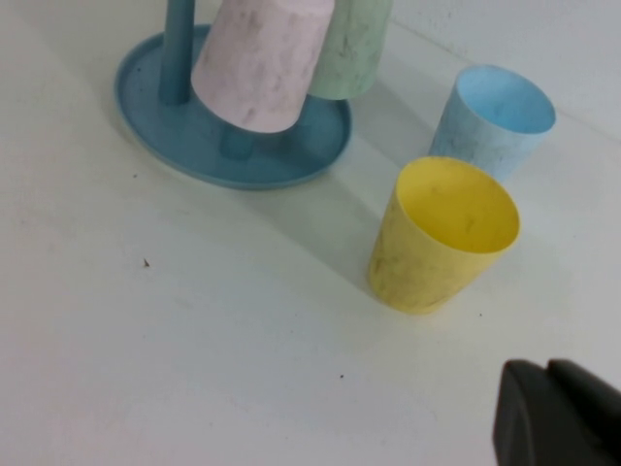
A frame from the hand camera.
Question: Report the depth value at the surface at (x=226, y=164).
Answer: Roughly 0.431 metres.

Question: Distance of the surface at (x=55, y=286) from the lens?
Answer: Roughly 0.341 metres.

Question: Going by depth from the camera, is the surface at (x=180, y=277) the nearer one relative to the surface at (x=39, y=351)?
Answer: No.

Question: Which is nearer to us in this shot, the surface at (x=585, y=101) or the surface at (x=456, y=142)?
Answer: The surface at (x=456, y=142).

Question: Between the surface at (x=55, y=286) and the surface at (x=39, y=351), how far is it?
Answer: Roughly 0.042 metres.

